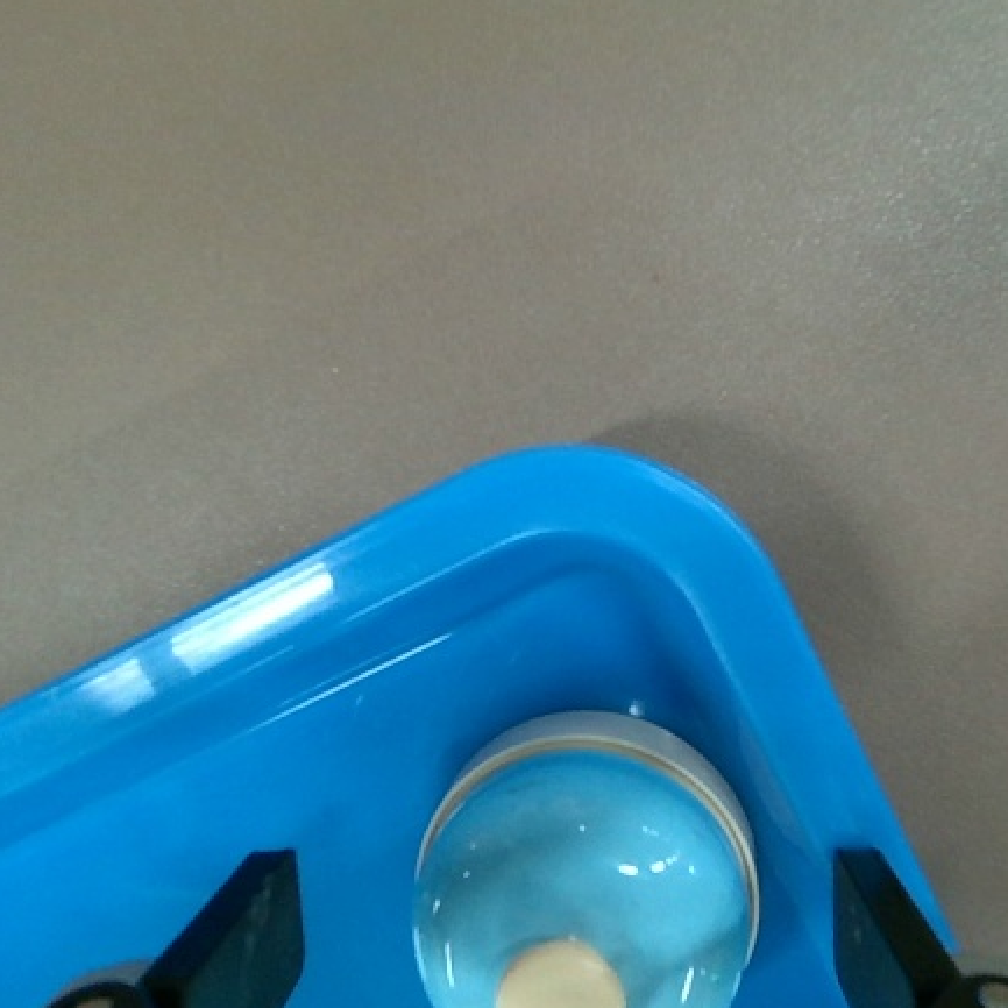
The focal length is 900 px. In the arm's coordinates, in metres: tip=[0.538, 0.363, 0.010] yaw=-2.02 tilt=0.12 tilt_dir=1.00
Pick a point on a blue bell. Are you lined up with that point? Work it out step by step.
Blue bell: pixel (585, 892)
Spot straight below the gripper: (565, 862)
Offset right in the picture ≈ 0.008 m
Offset up in the picture ≈ 0.007 m, after correcting for the viewing angle (in raw pixels, the point is below the landing spot)
Picture right, in the arm's axes = (cos(yaw), sin(yaw)) = (cos(-2.02), sin(-2.02)) = (-0.434, -0.901)
Picture up, in the arm's axes = (-sin(yaw), cos(yaw)) = (0.901, -0.434)
Move = offset right × picture right + offset up × picture up = 0.008 × (-0.434, -0.901) + 0.007 × (0.901, -0.434) = (0.003, -0.010) m
Target = tip + move = (0.538, 0.363) + (0.003, -0.010) = (0.541, 0.353) m
Length of the move = √(0.003² + (-0.010)²) = 0.010 m
Lined up (within 0.02 m)? 0.010 < 0.02, so yes
